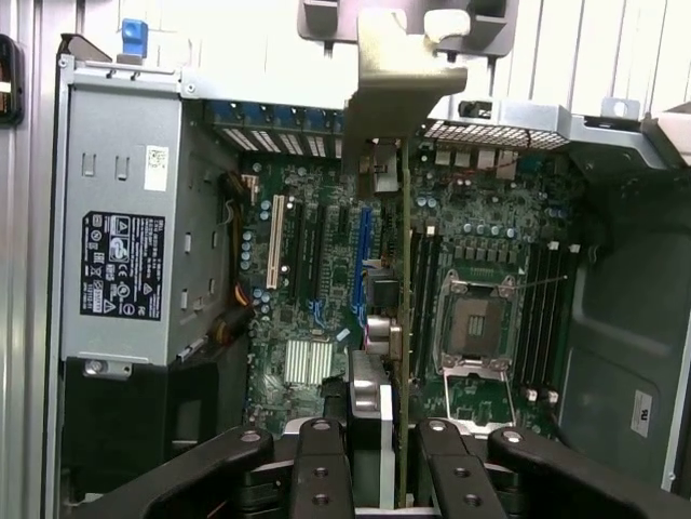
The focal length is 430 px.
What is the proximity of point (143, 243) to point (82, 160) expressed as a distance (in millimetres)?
61

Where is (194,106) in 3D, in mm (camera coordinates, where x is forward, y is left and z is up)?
(269, 95, 101)

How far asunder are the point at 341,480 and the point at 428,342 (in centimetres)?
34.1

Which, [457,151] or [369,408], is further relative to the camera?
[457,151]

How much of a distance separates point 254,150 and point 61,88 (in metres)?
0.160

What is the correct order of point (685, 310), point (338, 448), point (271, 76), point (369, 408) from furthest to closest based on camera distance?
point (685, 310) → point (271, 76) → point (369, 408) → point (338, 448)

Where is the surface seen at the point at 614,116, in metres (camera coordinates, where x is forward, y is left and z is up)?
(0.265, -0.170, 0.093)

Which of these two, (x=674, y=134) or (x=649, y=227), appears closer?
(x=674, y=134)

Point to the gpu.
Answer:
(404, 323)

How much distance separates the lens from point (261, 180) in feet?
1.305

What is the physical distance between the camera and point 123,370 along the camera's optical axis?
26.3cm

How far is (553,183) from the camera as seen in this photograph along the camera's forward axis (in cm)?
40.1

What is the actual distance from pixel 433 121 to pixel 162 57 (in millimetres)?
174

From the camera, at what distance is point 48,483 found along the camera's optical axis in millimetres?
267

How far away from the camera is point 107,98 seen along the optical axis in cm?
25.0

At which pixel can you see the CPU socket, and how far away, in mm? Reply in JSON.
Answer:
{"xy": [475, 323], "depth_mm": 408}

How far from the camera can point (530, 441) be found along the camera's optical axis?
0.099 meters

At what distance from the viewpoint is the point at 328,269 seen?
0.404 meters

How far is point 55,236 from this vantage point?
25.3 cm
